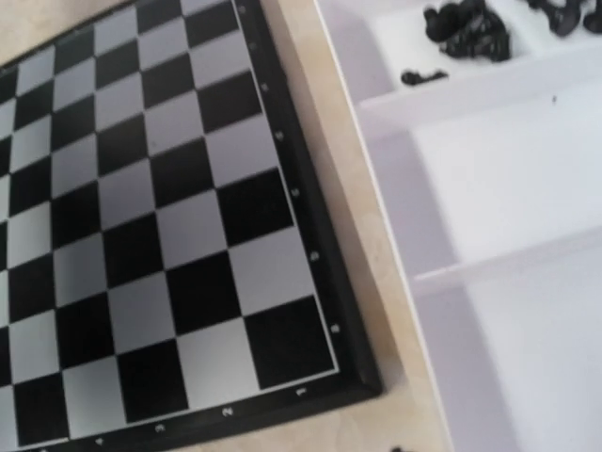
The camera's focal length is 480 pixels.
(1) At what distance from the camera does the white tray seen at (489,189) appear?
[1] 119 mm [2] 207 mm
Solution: 2
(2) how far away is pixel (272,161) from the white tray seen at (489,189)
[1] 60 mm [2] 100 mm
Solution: 2
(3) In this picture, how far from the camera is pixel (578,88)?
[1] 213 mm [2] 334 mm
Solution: 1
